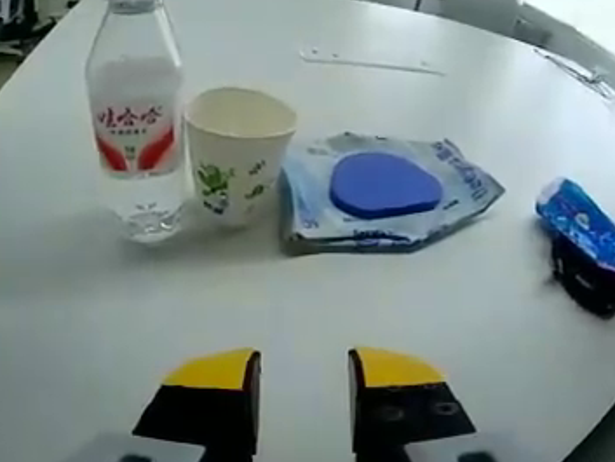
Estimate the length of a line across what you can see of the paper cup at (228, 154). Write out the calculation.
Actual size: about 9.2 cm
Endpoints: (208, 212), (251, 89)
Size in pixels = sqrt((251 - 208)^2 + (212 - 89)^2) = 130 px
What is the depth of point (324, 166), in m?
0.32
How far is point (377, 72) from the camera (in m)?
0.56
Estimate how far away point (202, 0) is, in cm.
77.6
